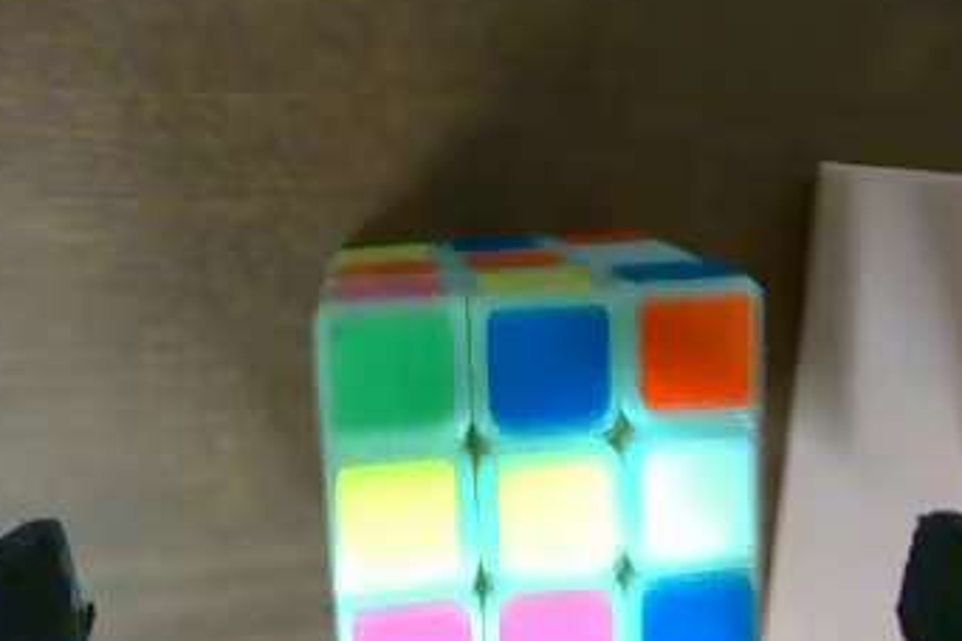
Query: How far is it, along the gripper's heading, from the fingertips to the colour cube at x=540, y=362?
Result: approx. 1.0 inches
